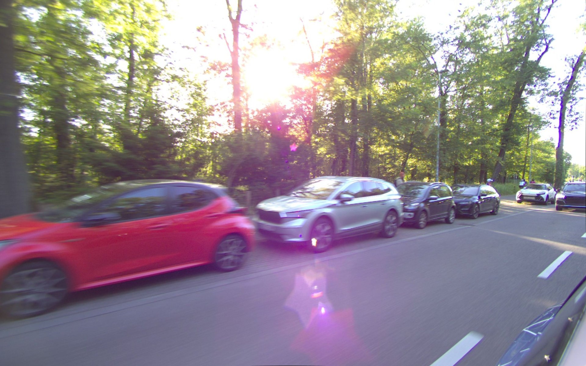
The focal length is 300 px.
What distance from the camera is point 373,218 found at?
7.74 m

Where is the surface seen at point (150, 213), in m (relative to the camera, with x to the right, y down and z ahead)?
(-2.10, 0.49, 4.58)

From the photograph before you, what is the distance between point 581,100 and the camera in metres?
32.3

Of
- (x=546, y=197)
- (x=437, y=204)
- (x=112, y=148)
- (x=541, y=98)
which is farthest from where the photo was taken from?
(x=541, y=98)

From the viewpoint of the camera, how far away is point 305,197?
6.91 meters

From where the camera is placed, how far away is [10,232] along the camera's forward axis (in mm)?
3385

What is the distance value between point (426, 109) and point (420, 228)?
11.6 metres

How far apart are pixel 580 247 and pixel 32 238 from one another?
10.4m

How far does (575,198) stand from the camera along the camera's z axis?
16.9 m

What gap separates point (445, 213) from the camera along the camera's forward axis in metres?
10.9

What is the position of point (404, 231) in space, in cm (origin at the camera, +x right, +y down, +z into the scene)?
(352, 152, 921)

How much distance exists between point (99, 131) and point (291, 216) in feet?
39.2

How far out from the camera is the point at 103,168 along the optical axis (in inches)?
357

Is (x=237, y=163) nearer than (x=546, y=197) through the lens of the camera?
Yes

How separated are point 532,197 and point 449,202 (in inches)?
649

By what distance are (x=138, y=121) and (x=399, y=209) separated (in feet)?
29.4

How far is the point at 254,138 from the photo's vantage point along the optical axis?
38.0 feet

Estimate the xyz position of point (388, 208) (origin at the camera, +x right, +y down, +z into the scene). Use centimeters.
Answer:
(264, 75, 807)

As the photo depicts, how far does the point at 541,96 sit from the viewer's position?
35301 mm

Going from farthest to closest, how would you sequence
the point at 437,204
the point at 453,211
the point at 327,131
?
the point at 327,131
the point at 453,211
the point at 437,204

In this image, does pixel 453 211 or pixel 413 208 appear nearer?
pixel 413 208

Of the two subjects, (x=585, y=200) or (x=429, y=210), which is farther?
(x=585, y=200)

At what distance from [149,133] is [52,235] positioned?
6.01 m
